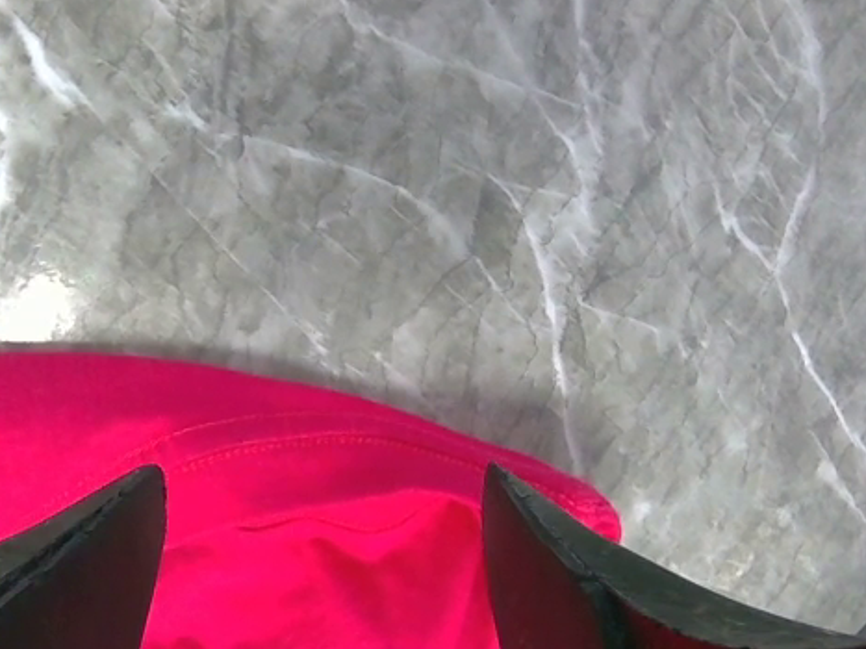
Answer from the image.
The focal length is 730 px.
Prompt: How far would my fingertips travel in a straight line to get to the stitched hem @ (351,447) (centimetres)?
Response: 4.9 cm

